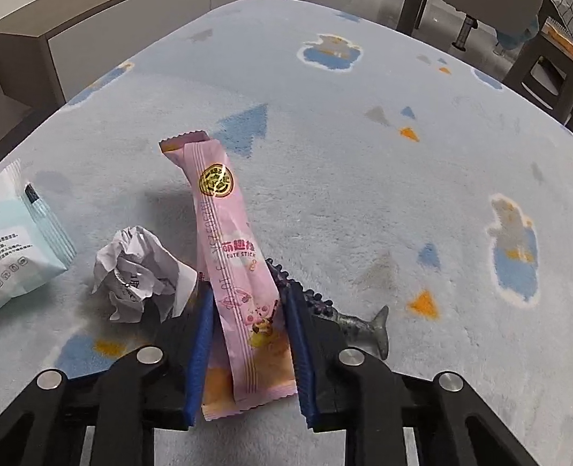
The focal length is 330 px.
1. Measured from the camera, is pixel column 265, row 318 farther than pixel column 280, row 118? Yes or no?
no
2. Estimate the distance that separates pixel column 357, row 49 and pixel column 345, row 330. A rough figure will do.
about 11 inches
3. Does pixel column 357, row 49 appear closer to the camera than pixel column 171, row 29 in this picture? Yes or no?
yes
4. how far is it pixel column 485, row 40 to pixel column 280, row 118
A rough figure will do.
about 113 inches
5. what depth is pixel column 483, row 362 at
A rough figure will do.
about 6 inches
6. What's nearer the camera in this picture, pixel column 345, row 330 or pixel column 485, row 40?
pixel column 345, row 330
